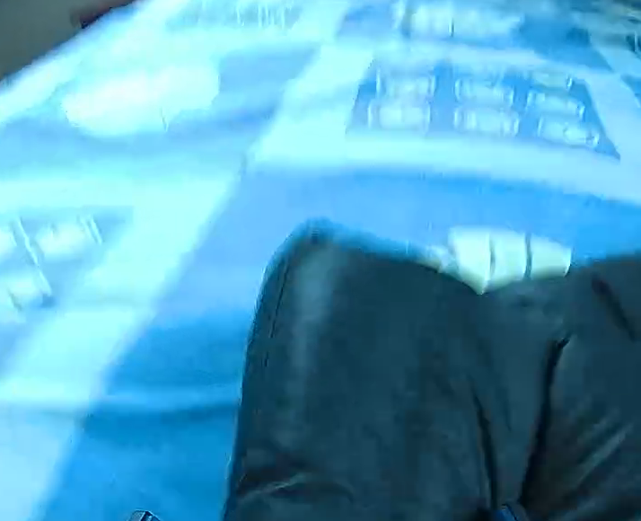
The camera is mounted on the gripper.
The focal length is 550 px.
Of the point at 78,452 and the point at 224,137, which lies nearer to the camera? point at 78,452
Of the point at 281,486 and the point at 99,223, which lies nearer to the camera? point at 281,486
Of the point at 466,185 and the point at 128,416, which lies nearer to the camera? point at 128,416
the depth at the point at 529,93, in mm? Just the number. 333
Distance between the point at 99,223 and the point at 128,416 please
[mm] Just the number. 119
